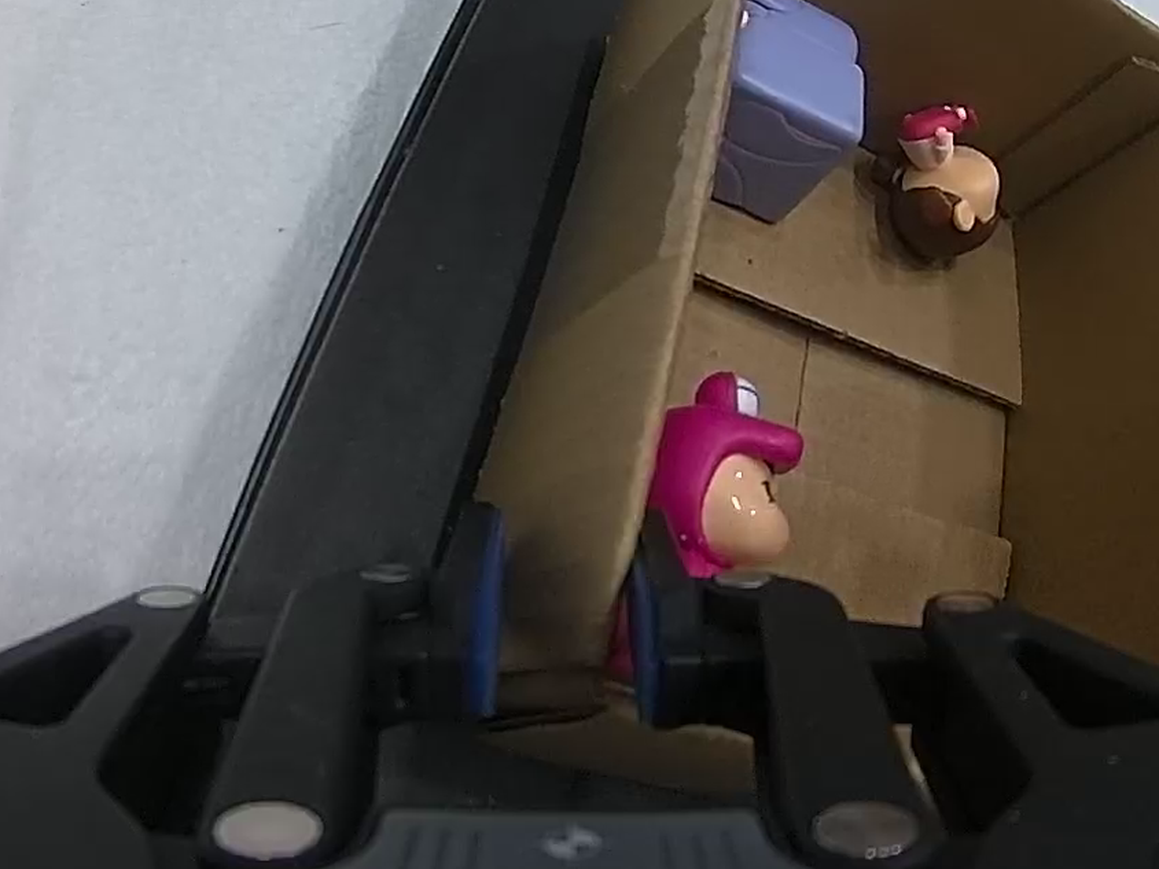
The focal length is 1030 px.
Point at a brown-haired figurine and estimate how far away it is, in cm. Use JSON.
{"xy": [949, 187], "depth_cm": 25.6}
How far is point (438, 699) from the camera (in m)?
0.090
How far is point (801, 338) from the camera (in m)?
0.257
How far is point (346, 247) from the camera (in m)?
0.212
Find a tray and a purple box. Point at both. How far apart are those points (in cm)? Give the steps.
Tray: pixel (385, 416), depth ≈ 22.0 cm
Purple box: pixel (797, 76), depth ≈ 23.1 cm
Offset across the image ≈ 12.0 cm
Depth offset = 23.1 − 22.0 = 1.1 cm
Total distance = √(offset across the image² + depth offset²) = √(12.0² + 1.1²) = 12.1 cm
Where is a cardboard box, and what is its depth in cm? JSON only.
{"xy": [1041, 416], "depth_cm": 25.4}
